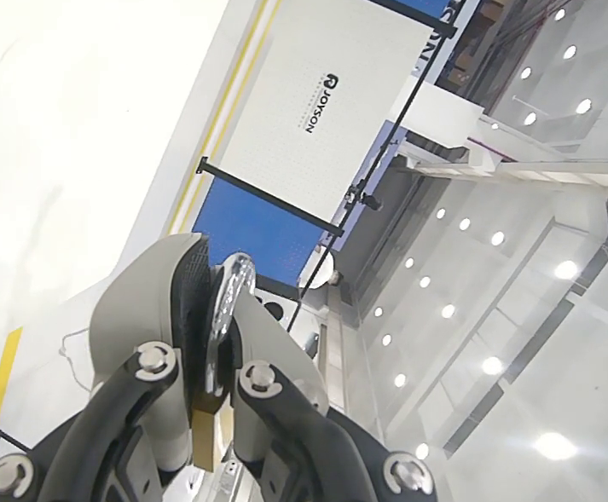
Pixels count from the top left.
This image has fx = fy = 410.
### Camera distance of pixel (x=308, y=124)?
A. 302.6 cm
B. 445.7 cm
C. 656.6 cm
A.

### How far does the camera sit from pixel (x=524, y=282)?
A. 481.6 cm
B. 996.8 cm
B.

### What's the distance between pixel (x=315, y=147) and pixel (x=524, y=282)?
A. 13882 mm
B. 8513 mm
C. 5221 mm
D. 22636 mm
B.

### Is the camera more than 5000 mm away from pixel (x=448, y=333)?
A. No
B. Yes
B.

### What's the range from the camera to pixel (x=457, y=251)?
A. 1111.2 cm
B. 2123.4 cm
A.

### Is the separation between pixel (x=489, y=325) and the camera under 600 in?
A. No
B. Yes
B.

